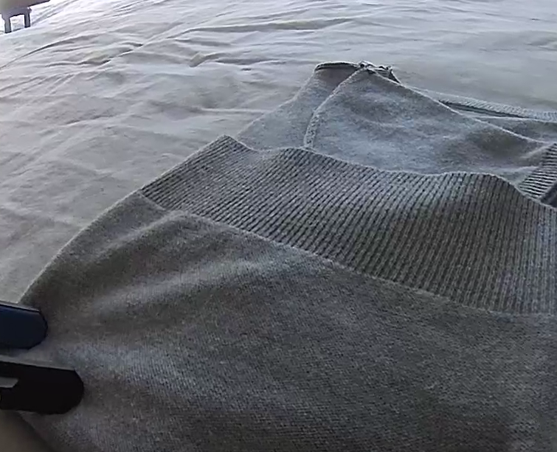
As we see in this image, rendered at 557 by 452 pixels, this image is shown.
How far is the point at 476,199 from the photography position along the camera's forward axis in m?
0.218

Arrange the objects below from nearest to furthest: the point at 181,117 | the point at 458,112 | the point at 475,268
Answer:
1. the point at 475,268
2. the point at 458,112
3. the point at 181,117

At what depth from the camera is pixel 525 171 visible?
28.2 cm

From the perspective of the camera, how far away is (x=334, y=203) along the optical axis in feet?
0.778

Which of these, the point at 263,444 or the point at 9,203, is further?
the point at 9,203

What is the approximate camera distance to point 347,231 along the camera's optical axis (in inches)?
8.66

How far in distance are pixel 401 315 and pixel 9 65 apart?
0.822 m

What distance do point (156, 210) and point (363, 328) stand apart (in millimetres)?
128

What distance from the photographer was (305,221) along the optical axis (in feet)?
0.758

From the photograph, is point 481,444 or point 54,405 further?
point 54,405

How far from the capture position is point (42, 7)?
132.7 cm

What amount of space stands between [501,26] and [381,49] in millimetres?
204

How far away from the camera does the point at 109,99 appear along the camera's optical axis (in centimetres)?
50.9

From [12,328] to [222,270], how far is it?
0.328ft

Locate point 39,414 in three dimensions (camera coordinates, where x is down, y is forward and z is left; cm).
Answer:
(6.4, 18.2, 9.2)

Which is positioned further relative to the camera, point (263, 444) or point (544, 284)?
point (544, 284)

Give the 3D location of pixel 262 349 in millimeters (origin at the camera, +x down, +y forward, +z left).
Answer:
(41, 184, 6)

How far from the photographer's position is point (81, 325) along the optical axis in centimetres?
22.1

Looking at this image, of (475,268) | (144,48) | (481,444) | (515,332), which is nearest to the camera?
(481,444)

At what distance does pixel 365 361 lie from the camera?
0.173 meters

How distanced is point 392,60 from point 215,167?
0.933ft

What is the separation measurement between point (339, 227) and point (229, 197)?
6.3 centimetres

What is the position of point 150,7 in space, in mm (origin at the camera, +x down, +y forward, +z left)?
(-419, 970, 257)
